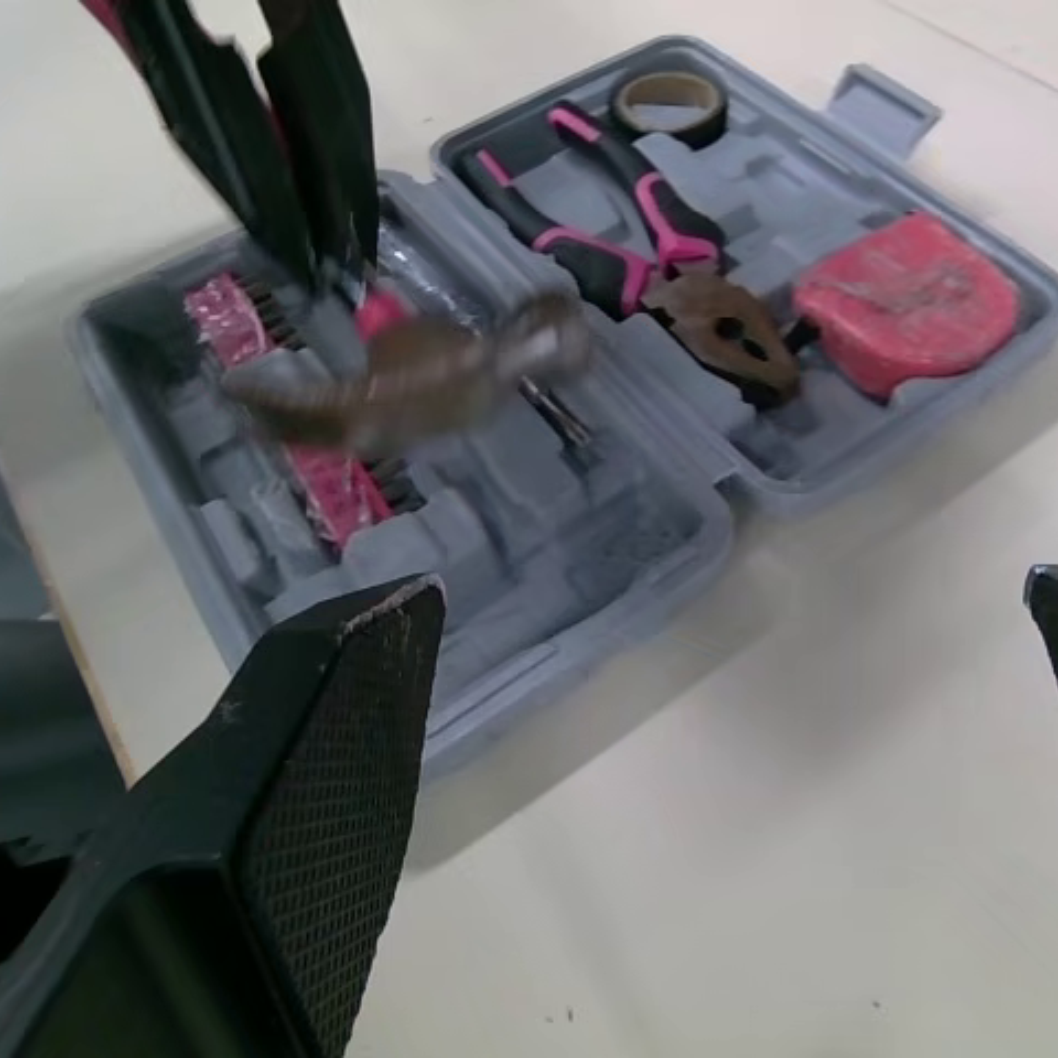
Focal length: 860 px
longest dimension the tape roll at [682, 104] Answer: 44 mm
